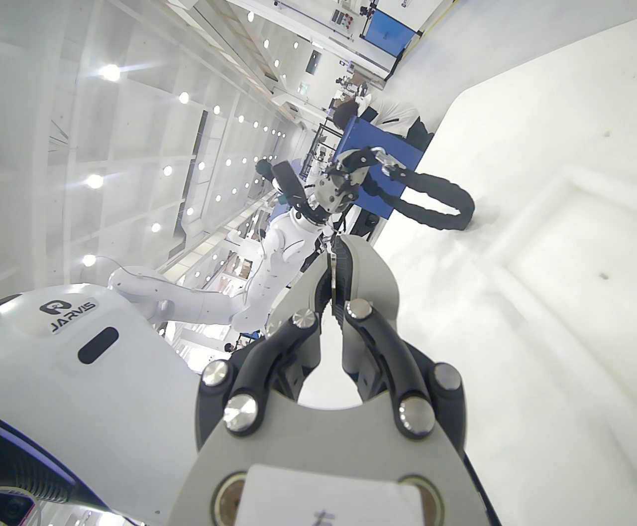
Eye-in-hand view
In terms of depth, which comes first from the camera: the spot at x=543, y=272 or the spot at x=181, y=150? spot at x=543, y=272
Under 13 inches from the camera, the spot at x=390, y=243? no
Depth to the spot at x=581, y=208, please. Give it in inches. 10.4
Find the depth of the spot at x=249, y=50. Give it in inches. 226.3
Of the spot at x=265, y=216 and the spot at x=462, y=312, which lies nearer to the camera? spot at x=462, y=312
